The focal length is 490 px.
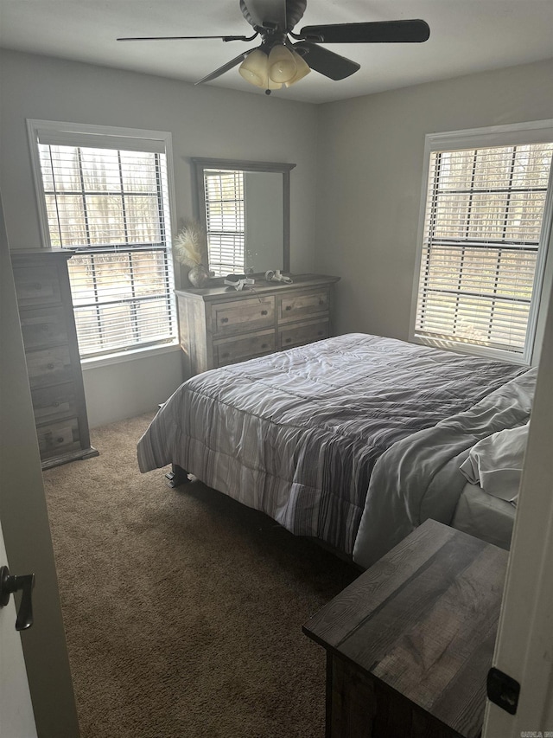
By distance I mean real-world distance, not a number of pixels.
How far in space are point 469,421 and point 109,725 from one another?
1758 mm

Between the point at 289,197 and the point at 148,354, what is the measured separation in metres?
2.10

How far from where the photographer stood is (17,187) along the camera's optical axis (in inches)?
126

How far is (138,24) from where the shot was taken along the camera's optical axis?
8.75 feet

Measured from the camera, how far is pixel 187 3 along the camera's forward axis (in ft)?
7.90

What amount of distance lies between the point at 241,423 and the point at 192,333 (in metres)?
1.88

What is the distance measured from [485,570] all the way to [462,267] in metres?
3.32

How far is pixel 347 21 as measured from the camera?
271 cm

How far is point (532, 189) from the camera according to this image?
11.7ft

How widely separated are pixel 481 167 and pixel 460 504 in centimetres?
310

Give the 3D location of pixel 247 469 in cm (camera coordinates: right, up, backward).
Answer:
(-14, -49, -238)

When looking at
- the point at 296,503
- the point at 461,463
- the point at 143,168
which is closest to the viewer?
the point at 461,463

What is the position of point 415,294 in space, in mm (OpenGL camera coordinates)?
(1260, 675, -4430)

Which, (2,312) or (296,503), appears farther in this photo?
(296,503)

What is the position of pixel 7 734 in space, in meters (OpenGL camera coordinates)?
(-0.47, -0.63, -0.84)

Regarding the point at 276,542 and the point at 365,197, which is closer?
the point at 276,542

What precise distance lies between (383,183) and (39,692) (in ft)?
14.3

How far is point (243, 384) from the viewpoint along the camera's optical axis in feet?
8.79

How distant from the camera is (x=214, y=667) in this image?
1.77 meters

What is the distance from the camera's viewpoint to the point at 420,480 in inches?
69.9

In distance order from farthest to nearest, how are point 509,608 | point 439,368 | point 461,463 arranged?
1. point 439,368
2. point 461,463
3. point 509,608

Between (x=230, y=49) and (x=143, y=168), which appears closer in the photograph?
(x=230, y=49)

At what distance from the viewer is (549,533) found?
53cm
